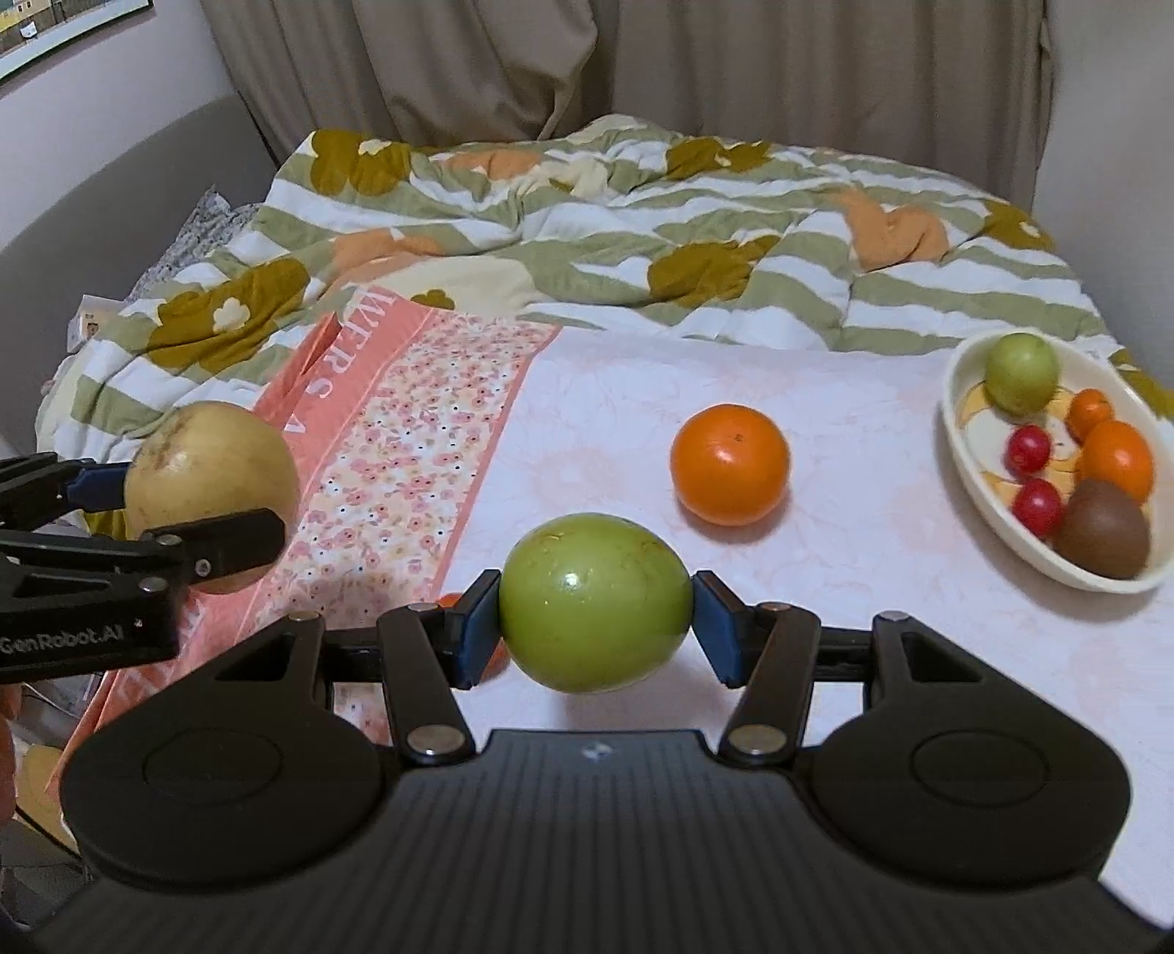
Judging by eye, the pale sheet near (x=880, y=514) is 26 centimetres from the camera.
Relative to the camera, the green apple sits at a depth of 12 centimetres.
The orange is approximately 6 centimetres in width.
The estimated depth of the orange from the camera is 24 centimetres.
